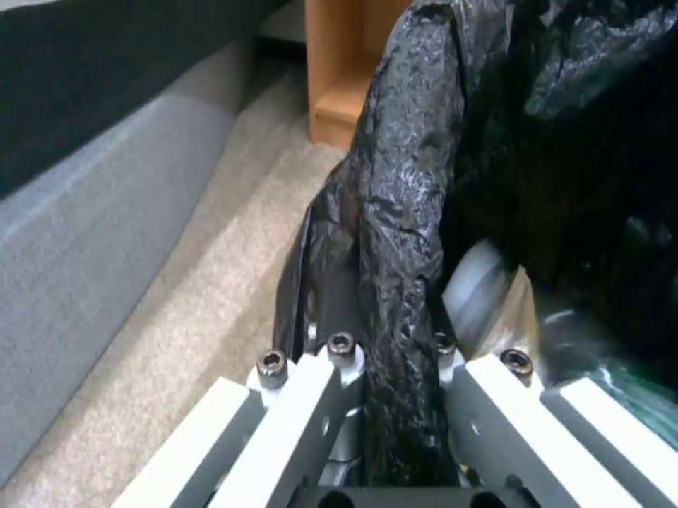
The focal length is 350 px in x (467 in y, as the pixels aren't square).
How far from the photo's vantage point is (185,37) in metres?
0.490

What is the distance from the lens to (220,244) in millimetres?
577

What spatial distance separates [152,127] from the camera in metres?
0.486

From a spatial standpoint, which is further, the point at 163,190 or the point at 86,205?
the point at 163,190

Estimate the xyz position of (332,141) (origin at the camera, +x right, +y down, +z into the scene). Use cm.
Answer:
(-1.7, -19.0, 75.8)

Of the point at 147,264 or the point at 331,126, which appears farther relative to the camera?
the point at 331,126

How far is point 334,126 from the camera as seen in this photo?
2.432 ft

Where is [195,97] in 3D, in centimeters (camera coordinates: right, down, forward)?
(-25.2, -20.7, 59.5)

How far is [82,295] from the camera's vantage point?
1.346 ft

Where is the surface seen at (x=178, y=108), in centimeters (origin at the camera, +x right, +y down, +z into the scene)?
(-25.7, -17.6, 54.4)

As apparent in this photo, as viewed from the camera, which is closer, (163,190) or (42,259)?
(42,259)

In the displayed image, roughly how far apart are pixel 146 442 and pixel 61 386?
0.380ft

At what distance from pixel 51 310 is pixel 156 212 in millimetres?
174

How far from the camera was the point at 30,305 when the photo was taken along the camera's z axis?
0.354m

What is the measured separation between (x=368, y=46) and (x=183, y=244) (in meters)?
0.617

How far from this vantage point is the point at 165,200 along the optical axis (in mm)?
533

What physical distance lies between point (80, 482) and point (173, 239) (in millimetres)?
285

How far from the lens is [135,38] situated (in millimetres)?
410

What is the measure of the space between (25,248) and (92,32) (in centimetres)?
17.9

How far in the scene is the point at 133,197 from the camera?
46.5 cm

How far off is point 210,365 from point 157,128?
26.8 cm

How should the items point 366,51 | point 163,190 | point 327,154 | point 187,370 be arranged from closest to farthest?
1. point 187,370
2. point 163,190
3. point 327,154
4. point 366,51

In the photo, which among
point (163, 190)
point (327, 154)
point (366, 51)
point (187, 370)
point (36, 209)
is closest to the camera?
point (36, 209)
